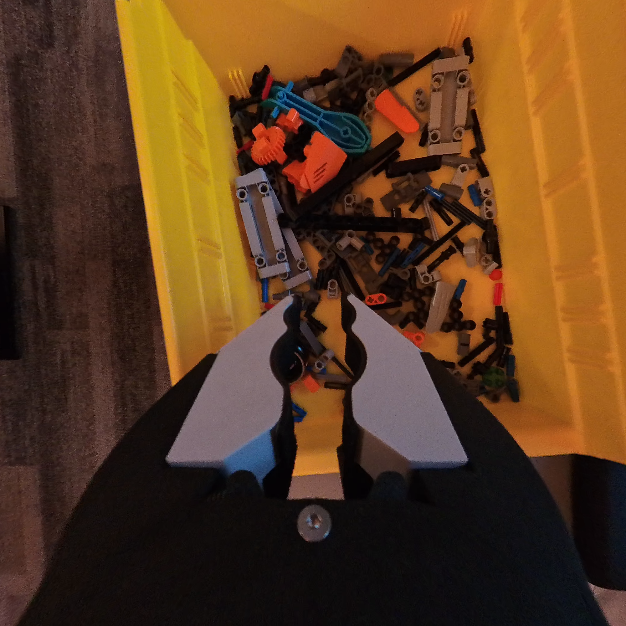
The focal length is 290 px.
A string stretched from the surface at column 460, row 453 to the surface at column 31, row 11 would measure 1.833 metres.
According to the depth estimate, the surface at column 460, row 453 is 0.063 metres from the camera.
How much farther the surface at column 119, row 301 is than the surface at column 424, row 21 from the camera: 0.855 metres.
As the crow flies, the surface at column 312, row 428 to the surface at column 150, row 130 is 0.203 metres.
